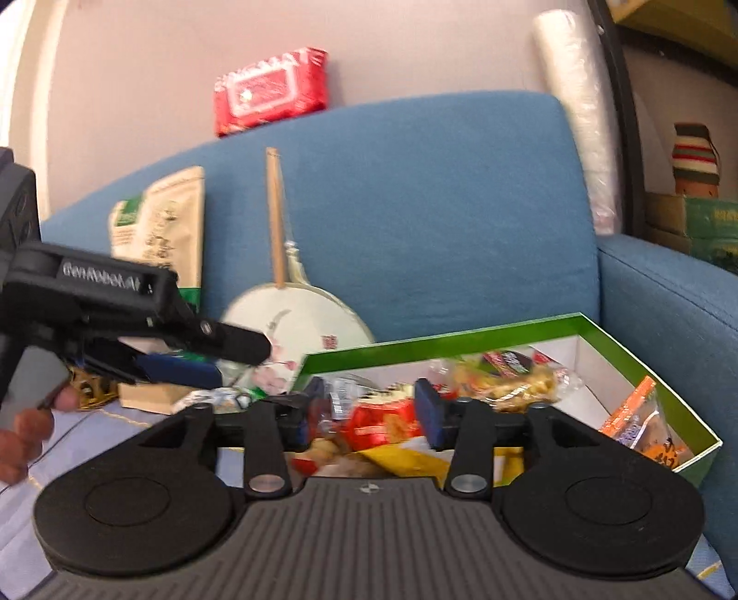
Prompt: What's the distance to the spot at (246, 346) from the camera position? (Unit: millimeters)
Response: 158 mm

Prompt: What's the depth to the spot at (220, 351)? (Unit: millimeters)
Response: 148 mm

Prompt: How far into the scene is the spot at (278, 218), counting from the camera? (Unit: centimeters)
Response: 33.5 cm

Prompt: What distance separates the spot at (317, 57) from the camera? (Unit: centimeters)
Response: 36.4 cm

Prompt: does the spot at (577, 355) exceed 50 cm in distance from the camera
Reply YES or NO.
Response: NO

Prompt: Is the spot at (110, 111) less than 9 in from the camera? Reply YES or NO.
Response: NO

